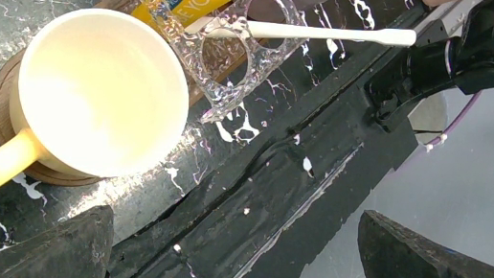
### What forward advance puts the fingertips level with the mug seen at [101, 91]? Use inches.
3.1

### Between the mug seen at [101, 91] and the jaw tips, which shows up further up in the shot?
the mug seen at [101, 91]

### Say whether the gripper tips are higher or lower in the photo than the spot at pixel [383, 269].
higher

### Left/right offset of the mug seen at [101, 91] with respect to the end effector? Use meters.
left 0.067

